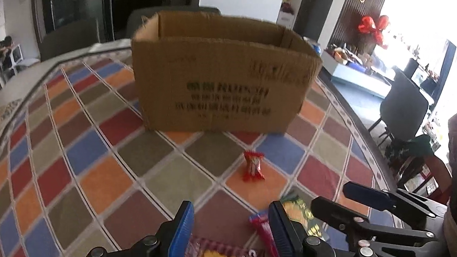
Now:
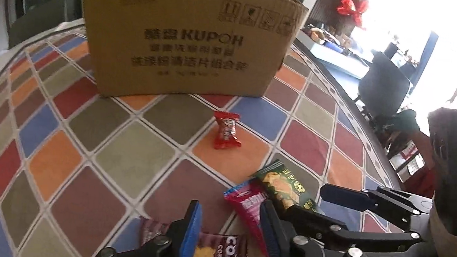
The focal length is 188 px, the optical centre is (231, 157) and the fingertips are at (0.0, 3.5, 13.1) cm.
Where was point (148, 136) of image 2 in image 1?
[190, 168]
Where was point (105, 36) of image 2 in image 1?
[153, 84]
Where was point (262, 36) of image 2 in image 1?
[284, 88]
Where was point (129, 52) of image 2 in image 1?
[174, 99]
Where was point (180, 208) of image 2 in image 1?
[214, 228]
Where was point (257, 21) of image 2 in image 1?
[279, 76]
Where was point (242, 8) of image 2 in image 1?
[267, 66]
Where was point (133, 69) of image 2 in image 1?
[177, 112]
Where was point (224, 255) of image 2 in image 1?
out of view
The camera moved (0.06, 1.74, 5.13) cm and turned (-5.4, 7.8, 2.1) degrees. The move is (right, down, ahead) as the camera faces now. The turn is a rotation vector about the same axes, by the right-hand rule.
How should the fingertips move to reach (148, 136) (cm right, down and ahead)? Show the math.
In image 1: (190, 168)
Lens distortion: too large to triangulate
Depth by eye ~ 18.5 cm
Right of the camera ~ -8.7 cm
Down from the camera ~ -2.2 cm
From the fingertips = (right, down, depth) - fingertips = (-8.7, -2.2, 18.5) - (0.0, 3.5, 13.1) = (-8.7, -5.7, 5.4) cm
Between the fingers? no
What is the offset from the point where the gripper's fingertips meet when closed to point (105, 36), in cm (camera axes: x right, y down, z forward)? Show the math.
In image 1: (153, 84)
Lens distortion: too large to triangulate
Depth by eye ~ 12.5 cm
Right of the camera ~ -12.4 cm
Down from the camera ~ -11.9 cm
From the fingertips = (right, down, depth) - fingertips = (-12.4, -11.9, 12.5) - (0.0, 3.5, 13.1) = (-12.4, -15.4, -0.6) cm
Between the fingers? no
